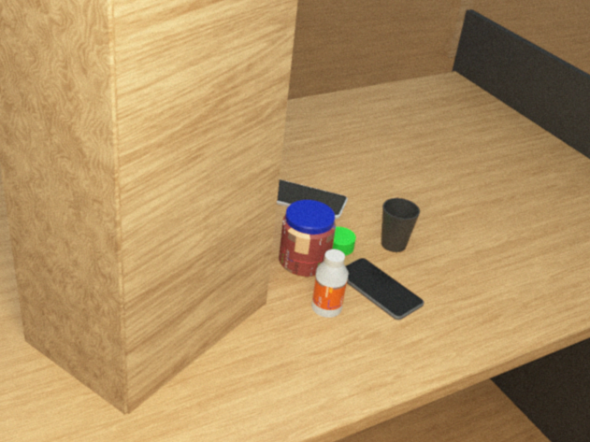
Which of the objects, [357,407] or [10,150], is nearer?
[10,150]

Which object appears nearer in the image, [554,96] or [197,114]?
[197,114]

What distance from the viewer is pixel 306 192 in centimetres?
150.5

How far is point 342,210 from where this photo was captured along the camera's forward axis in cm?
147.6

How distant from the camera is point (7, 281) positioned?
1228mm

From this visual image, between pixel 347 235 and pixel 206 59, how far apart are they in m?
0.586

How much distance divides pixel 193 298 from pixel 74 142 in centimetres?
30.4

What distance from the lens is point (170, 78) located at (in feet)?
2.693

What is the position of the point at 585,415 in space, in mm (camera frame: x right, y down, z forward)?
(718, 480, 1931)

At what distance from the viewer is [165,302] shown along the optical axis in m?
0.999

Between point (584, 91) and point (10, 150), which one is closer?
point (10, 150)

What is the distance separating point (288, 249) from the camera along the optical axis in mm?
1286

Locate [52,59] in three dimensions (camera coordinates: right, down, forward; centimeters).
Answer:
(-25.0, -16.7, 79.6)

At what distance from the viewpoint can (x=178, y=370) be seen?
110.2 cm

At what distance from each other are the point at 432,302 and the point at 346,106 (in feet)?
2.271

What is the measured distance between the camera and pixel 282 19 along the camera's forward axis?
37.29 inches

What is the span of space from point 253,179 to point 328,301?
26.7cm
